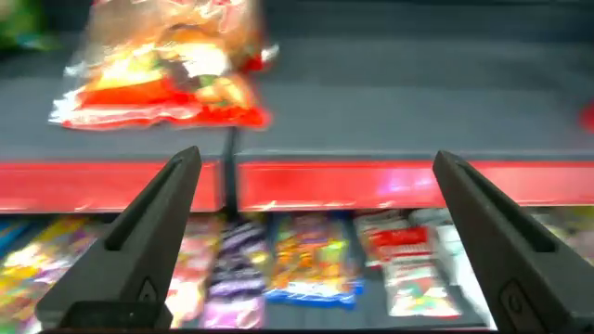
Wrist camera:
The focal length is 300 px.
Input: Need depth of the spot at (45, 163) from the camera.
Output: It's about 22.6 centimeters away.
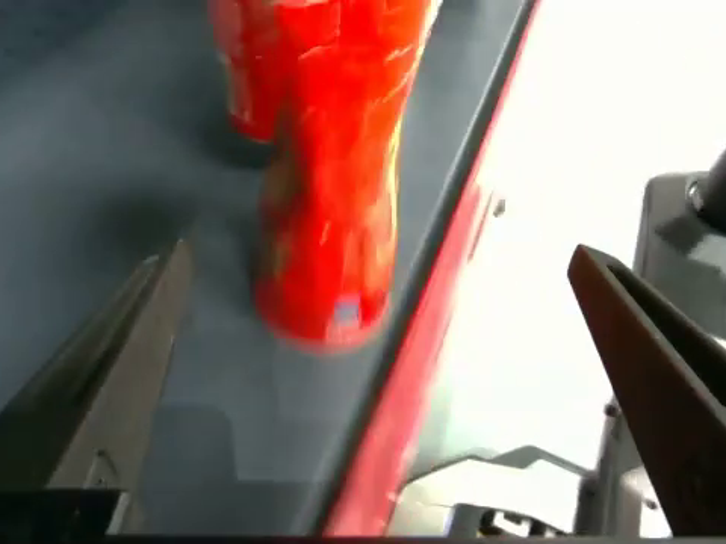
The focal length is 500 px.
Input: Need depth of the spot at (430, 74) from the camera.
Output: It's about 36.9 centimeters away.
